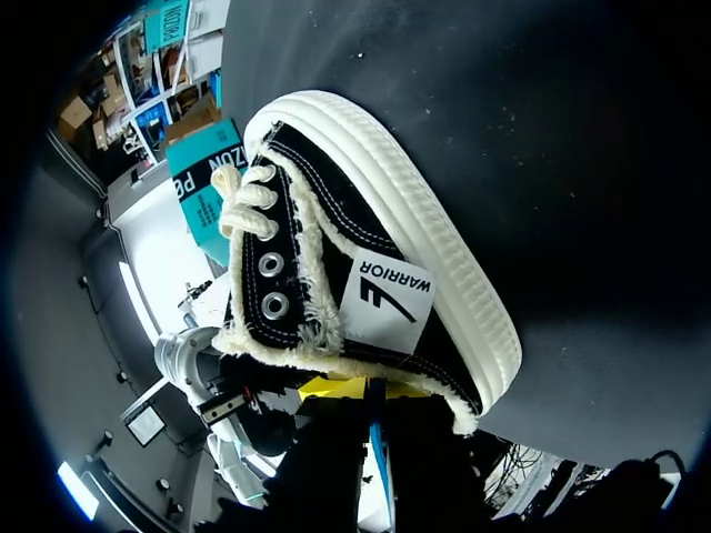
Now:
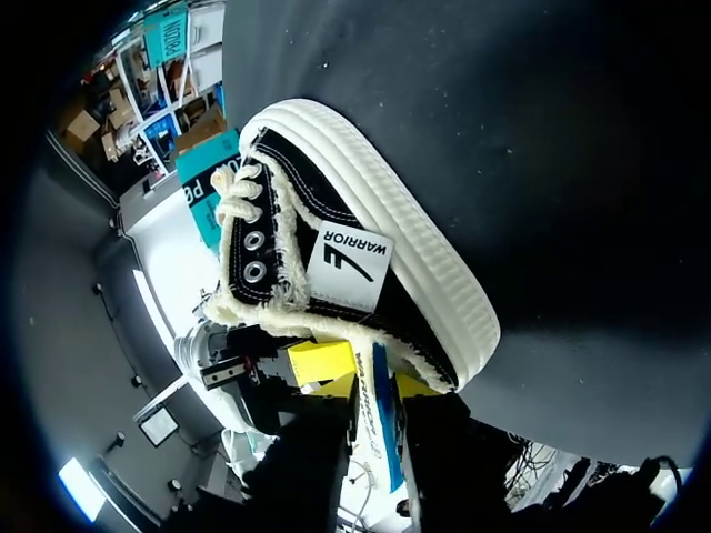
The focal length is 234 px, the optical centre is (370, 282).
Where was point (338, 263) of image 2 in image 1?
[376, 301]
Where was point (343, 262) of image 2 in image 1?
[383, 300]
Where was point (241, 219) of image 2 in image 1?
[253, 235]
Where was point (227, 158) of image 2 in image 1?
[221, 150]
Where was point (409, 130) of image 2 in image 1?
[463, 149]
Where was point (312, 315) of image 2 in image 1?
[347, 361]
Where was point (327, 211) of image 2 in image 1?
[360, 233]
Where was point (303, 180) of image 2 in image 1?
[330, 191]
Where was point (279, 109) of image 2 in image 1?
[297, 101]
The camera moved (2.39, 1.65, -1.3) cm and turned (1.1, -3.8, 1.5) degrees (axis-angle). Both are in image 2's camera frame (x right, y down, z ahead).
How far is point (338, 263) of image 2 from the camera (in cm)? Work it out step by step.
In image 1: (376, 301)
Lens distortion: small
With the camera's turn undone = (376, 301) rotated by (-1.1, 3.8, -1.5) degrees = (392, 305)
Parallax in x = 392 - 338 = 54 px
Pixels from centre = 392 - 370 = 22 px
Depth = (focal length · move right - pixels from centre · move ahead) / parallax = (234 · 2.39 - 22 · (-1.3)) / 54 = (559.26 - (-28.6)) / 54 = 587.86 / 54 = 10.9 cm
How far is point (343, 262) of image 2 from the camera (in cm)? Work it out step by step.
In image 1: (383, 300)
Lens distortion: small
With the camera's turn undone = (383, 300) rotated by (-1.1, 3.8, -1.5) degrees = (399, 304)
Parallax in x = 399 - 343 = 56 px
Pixels from centre = 399 - 370 = 29 px
Depth = (focal length · move right - pixels from centre · move ahead) / parallax = (234 · 2.39 - 29 · (-1.3)) / 56 = (559.26 - (-37.7)) / 56 = 596.96 / 56 = 10.7 cm
